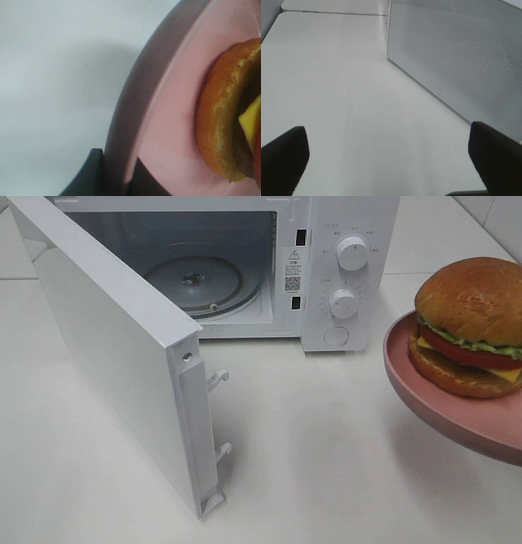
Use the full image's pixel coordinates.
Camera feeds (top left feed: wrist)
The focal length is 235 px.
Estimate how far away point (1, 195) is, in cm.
26.8
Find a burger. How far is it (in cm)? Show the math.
Pixel: (223, 122)
Endpoints: (228, 50), (228, 179)
Span in pixels = 179 − 50 = 129 px
Actual span ≈ 8.7 cm
Depth = focal length × actual span ÷ span in pixels = 235 × 8.7 ÷ 129 = 15.8 cm
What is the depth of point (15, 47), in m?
0.23
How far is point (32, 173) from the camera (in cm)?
28.3
